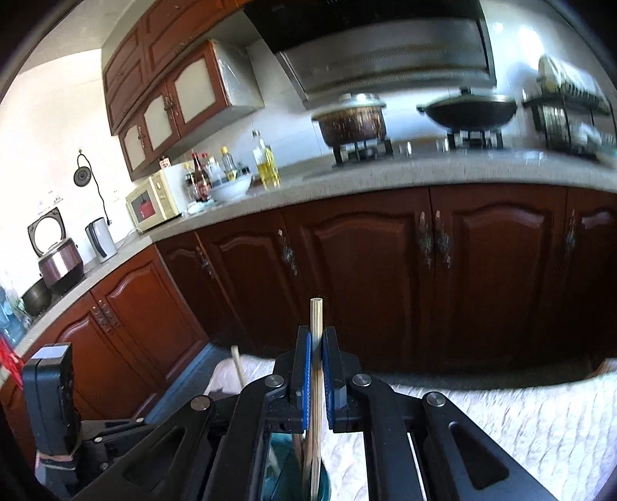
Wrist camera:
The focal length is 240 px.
**Question:** Based on this photo, what's the distance between the chopstick near (316, 366) and the stovetop pot near (353, 120)?
Options: 0.69 m | 1.12 m | 0.42 m
**Answer:** 0.69 m

**Question:** What's the depth of the stovetop pot near (353, 120) in this frame?
Options: 0.58 m | 0.38 m
**Answer:** 0.58 m

**Question:** Which has more distance from the camera: the chopstick near (316, 366) or the cup near (282, 466)?
Options: the chopstick | the cup
**Answer:** the cup

